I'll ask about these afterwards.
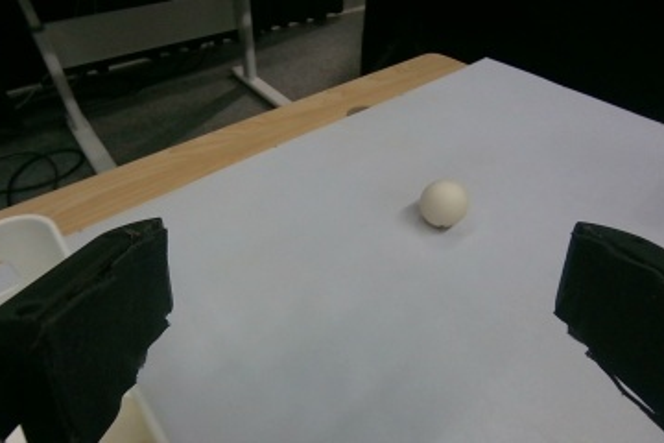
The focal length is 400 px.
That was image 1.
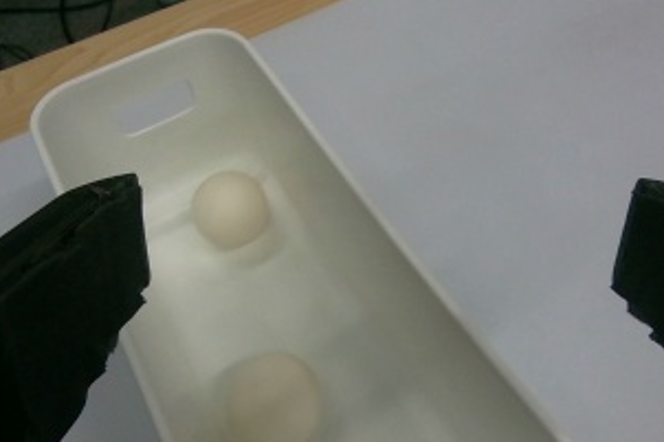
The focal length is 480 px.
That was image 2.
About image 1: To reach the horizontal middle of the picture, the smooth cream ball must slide left.
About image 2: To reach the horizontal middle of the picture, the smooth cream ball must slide right.
